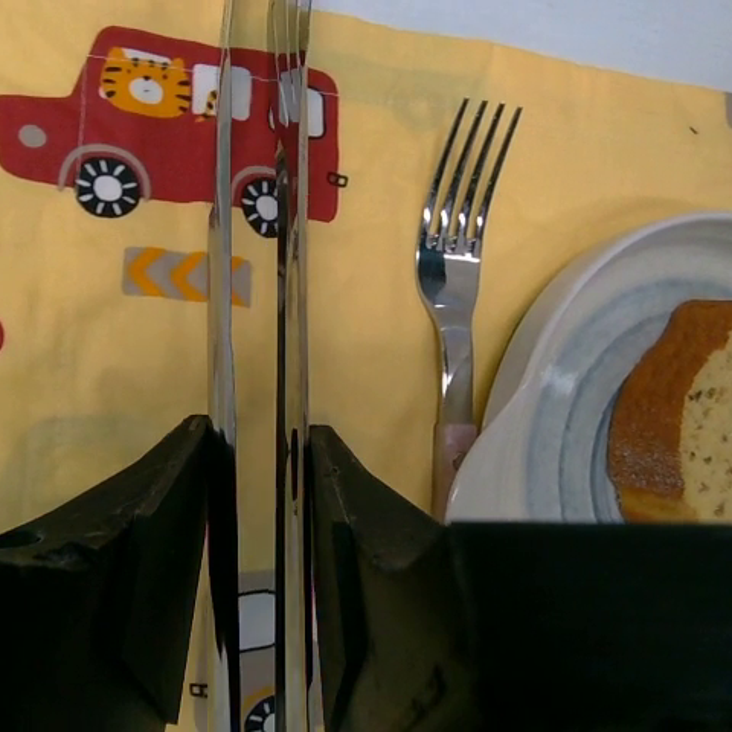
The lateral move that lines the hand up with the fork at (452,240) is 6.3 cm right.
Moving straight along its axis, the tool tip reaches the level of the yellow printed placemat at (83,362) after 2.5 cm.
The scene depth at the fork at (452,240) is 19.9 cm.
Compared with the fingertips, the yellow printed placemat at (83,362) sits off to the side by 4.9 cm left.
